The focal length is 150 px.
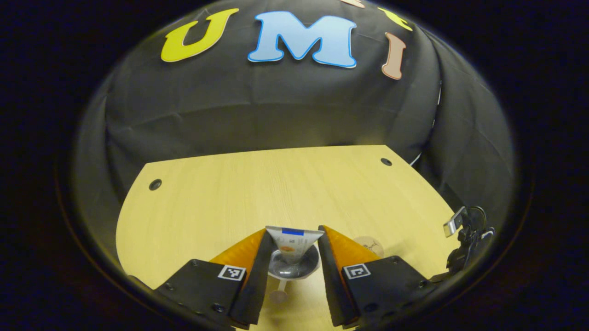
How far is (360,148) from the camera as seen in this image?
25.17 inches

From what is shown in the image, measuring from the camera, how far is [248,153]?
541mm

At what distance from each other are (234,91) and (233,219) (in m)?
0.431

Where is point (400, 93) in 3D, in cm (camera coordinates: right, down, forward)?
(49.5, -40.0, 46.4)

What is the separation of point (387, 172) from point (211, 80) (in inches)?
29.03

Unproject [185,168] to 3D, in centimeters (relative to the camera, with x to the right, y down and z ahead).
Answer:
(-40.3, -0.2, 43.6)

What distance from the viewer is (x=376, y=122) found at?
0.565 m

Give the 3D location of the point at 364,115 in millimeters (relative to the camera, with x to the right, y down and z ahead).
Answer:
(297, -255, 533)

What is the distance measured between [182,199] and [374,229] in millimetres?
521

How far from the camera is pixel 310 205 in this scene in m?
0.358

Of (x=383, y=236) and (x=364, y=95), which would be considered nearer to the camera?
(x=383, y=236)

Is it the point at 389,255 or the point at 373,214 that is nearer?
the point at 389,255

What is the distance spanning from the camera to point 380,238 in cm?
27.3

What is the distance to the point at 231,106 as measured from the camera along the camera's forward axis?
1.391 feet

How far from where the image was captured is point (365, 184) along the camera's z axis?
1.419 feet

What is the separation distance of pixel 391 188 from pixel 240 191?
48.2cm

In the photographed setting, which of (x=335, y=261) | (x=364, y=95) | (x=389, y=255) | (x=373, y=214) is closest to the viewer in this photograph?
(x=335, y=261)

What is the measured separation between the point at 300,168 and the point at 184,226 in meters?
0.397

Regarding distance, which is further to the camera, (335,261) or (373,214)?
(373,214)

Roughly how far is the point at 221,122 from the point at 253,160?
200 mm

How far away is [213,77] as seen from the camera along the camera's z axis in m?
0.335

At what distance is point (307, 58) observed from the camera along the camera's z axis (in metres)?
0.338

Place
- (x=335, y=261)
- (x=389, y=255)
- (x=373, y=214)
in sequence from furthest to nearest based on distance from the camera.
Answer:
(x=373, y=214) → (x=389, y=255) → (x=335, y=261)
